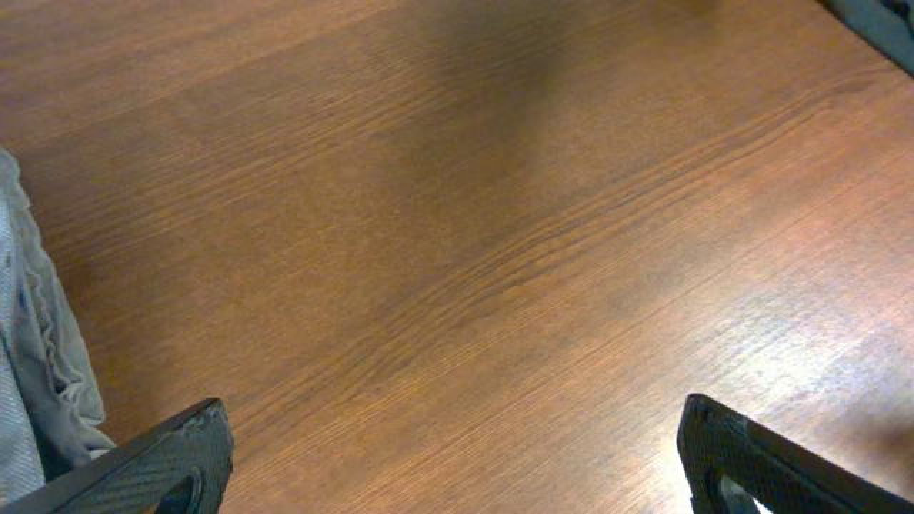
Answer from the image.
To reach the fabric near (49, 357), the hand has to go left.
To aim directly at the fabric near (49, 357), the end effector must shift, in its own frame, down.
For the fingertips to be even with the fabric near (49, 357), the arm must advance 15 cm.
